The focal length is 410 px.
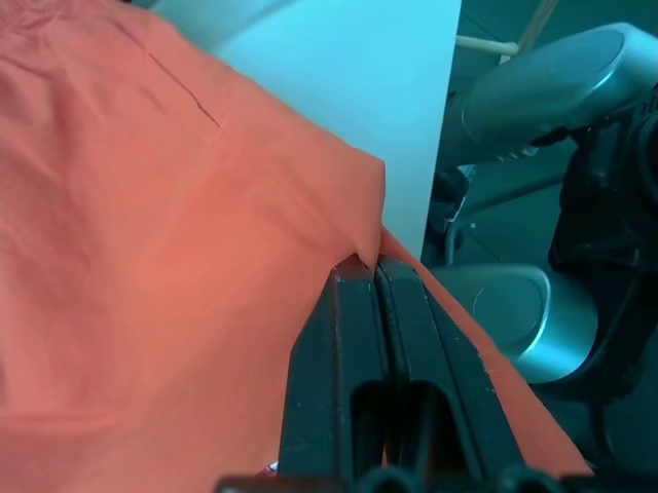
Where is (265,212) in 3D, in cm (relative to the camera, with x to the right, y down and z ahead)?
(-1.7, -0.9, 11.2)

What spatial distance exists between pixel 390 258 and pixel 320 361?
32mm

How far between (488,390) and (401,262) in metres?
0.031

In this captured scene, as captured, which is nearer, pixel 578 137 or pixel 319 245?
pixel 319 245

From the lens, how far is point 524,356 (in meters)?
0.288

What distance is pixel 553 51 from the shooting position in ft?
1.187

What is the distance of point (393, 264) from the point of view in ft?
0.276

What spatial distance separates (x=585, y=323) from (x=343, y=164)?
28.0 cm

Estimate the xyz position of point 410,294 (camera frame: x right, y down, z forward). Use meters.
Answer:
(0.015, 0.009, 0.075)

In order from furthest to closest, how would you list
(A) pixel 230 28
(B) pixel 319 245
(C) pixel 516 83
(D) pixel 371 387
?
1. (C) pixel 516 83
2. (A) pixel 230 28
3. (B) pixel 319 245
4. (D) pixel 371 387

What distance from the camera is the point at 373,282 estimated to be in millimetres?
79

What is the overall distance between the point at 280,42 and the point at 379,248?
0.177 meters

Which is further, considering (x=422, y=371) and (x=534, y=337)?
(x=534, y=337)

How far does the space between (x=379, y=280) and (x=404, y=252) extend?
0.56 inches

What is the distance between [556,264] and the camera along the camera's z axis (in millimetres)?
342

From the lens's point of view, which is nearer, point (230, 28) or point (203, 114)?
point (203, 114)

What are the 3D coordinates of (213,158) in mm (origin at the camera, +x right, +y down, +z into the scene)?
(-35, -27, 124)

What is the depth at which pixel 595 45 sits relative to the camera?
330mm

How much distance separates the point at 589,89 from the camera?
1.073ft

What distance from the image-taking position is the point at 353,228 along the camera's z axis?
9.2 cm

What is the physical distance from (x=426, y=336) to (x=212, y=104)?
0.101 meters

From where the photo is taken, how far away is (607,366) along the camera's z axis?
11.57 inches

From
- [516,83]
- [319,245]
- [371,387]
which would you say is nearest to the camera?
[371,387]
